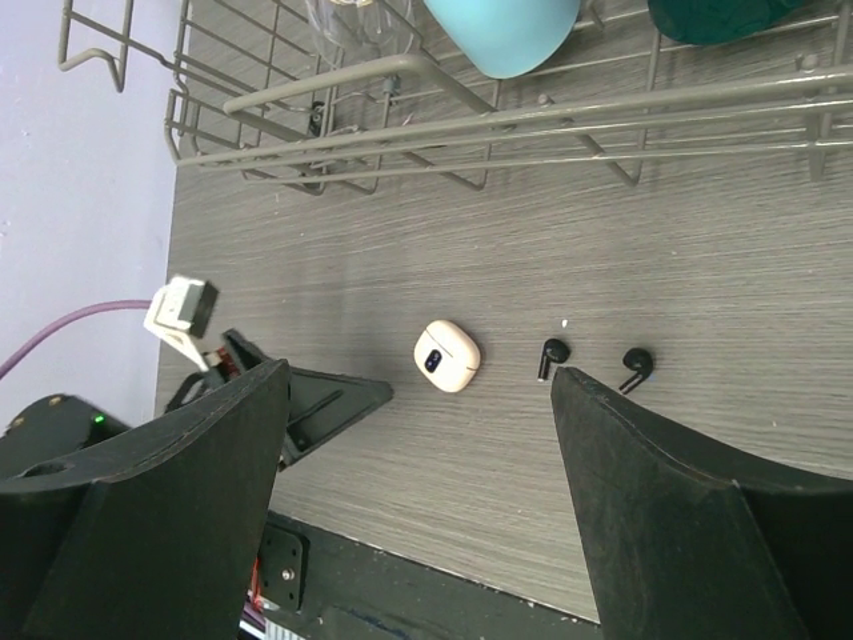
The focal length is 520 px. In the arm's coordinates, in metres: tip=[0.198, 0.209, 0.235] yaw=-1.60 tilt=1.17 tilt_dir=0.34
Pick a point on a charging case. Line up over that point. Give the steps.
Charging case: at (445, 350)
Going straight down, the gripper lands at: (653, 395)
Offset right in the image ≈ -0.136 m
Offset up in the image ≈ 0.034 m
Image right, in the arm's axes = (cos(yaw), sin(yaw)) = (cos(-1.60), sin(-1.60)) = (-0.029, -1.000)
Image up, in the arm's axes = (-sin(yaw), cos(yaw)) = (1.000, -0.029)
Move = offset right * image right + offset up * image up = -0.136 * (-0.029, -1.000) + 0.034 * (1.000, -0.029) = (0.038, 0.135) m
Goal = tip + move = (0.198, 0.209) + (0.038, 0.135) = (0.236, 0.344) m
Length of the move = sqrt(0.038^2 + 0.135^2) = 0.140 m
Already lined up (within 0.02 m)? 0.140 >= 0.02, so no
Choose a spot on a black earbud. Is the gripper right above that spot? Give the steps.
Black earbud: at (637, 359)
Going straight down, the gripper lands at: (653, 395)
Offset right in the image ≈ -0.006 m
Offset up in the image ≈ 0.022 m
Image right, in the arm's axes = (cos(yaw), sin(yaw)) = (cos(-1.60), sin(-1.60)) = (-0.029, -1.000)
Image up, in the arm's axes = (-sin(yaw), cos(yaw)) = (1.000, -0.029)
Move = offset right * image right + offset up * image up = -0.006 * (-0.029, -1.000) + 0.022 * (1.000, -0.029) = (0.022, 0.005) m
Goal = tip + move = (0.198, 0.209) + (0.022, 0.005) = (0.220, 0.214) m
Length of the move = sqrt(0.022^2 + 0.005^2) = 0.023 m
Lined up (within 0.02 m)? 0.023 >= 0.02, so no
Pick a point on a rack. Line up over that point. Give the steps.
Rack: at (336, 110)
Going straight down, the gripper lands at: (653, 395)
Offset right in the image ≈ -0.280 m
Offset up in the image ≈ 0.282 m
Image right, in the arm's axes = (cos(yaw), sin(yaw)) = (cos(-1.60), sin(-1.60)) = (-0.029, -1.000)
Image up, in the arm's axes = (-sin(yaw), cos(yaw)) = (1.000, -0.029)
Move = offset right * image right + offset up * image up = -0.280 * (-0.029, -1.000) + 0.282 * (1.000, -0.029) = (0.290, 0.272) m
Goal = tip + move = (0.198, 0.209) + (0.290, 0.272) = (0.488, 0.481) m
Length of the move = sqrt(0.290^2 + 0.272^2) = 0.398 m
Already lined up (within 0.02 m)? 0.398 >= 0.02, so no
